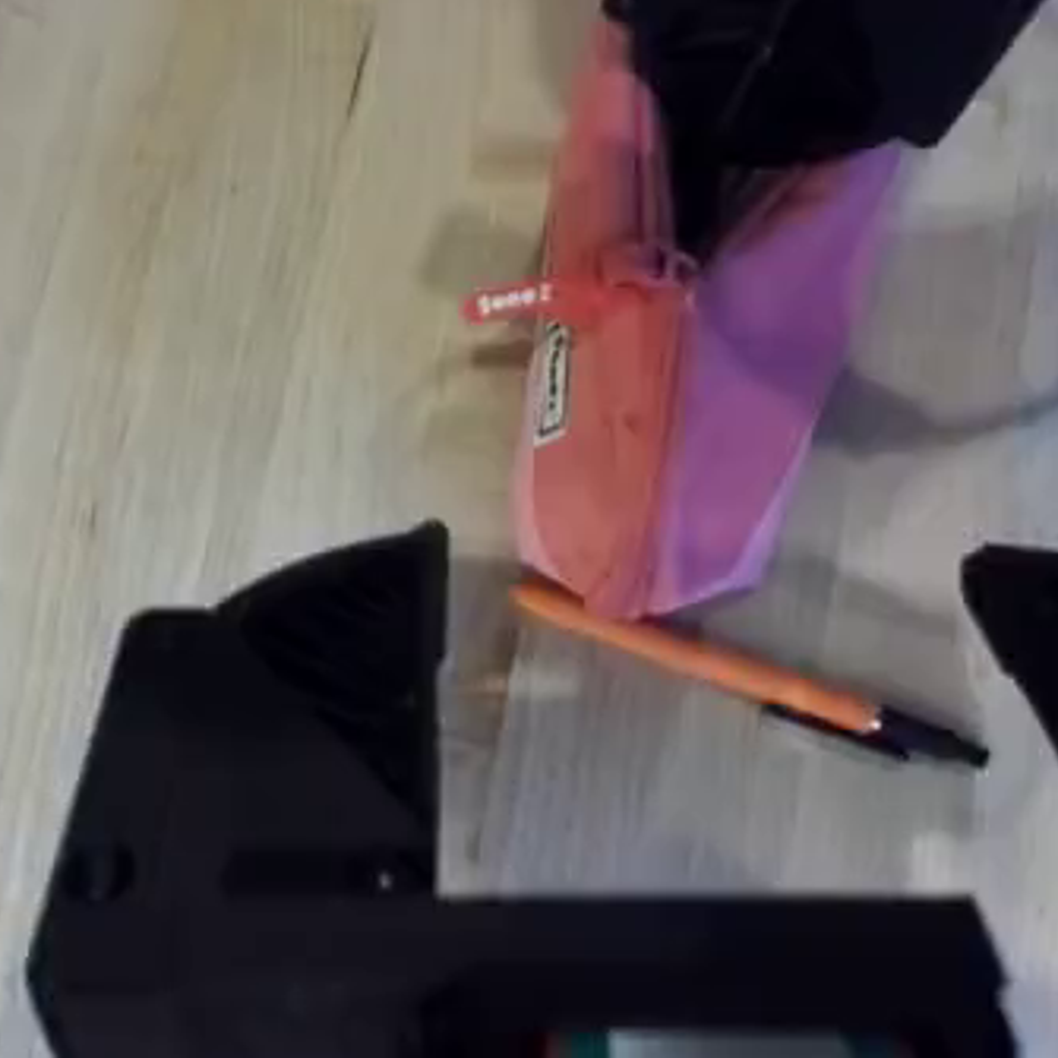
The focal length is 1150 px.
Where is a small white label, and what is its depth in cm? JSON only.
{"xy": [554, 399], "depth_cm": 31.4}
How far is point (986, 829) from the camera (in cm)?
33.7
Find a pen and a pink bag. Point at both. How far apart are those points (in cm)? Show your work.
Pen: at (791, 696), depth: about 34.1 cm
Pink bag: at (686, 364), depth: about 28.7 cm
Difference across the image: about 10.1 cm
Depth difference = 34.1 - 28.7 = 5.4 cm
Straight-line distance = sqrt(difference across the image^2 + depth difference^2) = sqrt(10.1^2 + 5.4^2) = 11.5 cm
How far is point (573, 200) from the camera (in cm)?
30.9
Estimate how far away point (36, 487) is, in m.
0.385
